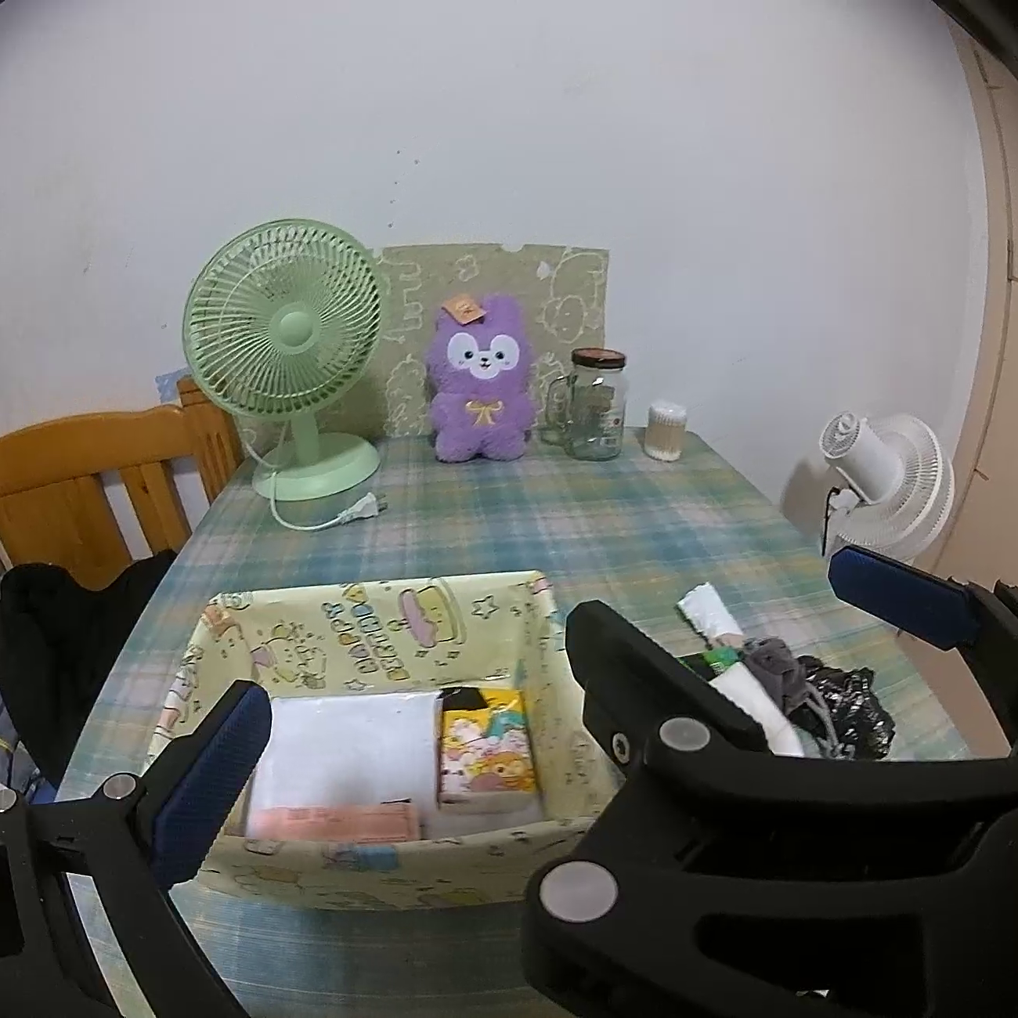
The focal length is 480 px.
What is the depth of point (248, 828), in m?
0.216
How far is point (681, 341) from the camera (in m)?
0.651
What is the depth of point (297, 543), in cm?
48.0
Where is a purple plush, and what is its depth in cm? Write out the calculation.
Position in the image: (482, 384)
Opposite edges: (431, 380), (529, 376)
Size in the image = √((529 − 431)² + (380 − 376)²) = 98 px
True size ≈ 12.9 cm
Depth = focal length × true size / size in the image = 480 × 12.9 / 98 = 63.2 cm
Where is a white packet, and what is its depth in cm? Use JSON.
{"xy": [345, 745], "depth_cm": 27.6}
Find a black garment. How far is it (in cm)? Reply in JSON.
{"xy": [63, 627], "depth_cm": 58.3}
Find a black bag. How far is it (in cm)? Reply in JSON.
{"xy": [846, 705], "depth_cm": 24.2}
